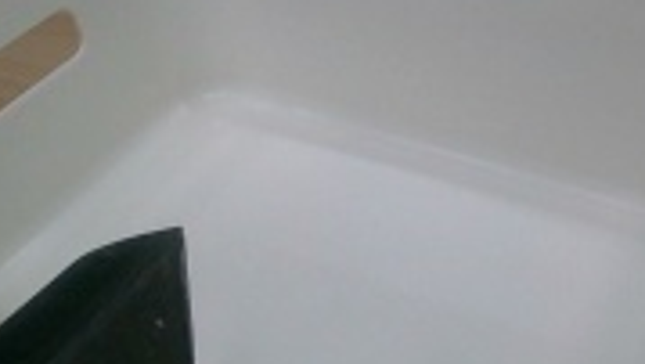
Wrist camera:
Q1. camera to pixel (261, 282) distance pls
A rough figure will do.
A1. Approximately 0.30 m

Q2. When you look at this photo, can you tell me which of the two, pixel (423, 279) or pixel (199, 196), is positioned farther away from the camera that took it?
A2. Pixel (199, 196)

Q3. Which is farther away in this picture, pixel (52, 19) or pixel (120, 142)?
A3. Pixel (52, 19)

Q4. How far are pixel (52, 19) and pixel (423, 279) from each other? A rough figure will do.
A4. Approximately 0.29 m

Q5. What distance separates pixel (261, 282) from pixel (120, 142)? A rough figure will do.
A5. Approximately 0.10 m

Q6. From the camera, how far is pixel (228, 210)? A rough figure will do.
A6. Approximately 0.33 m

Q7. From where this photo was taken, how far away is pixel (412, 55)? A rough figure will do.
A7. Approximately 0.32 m

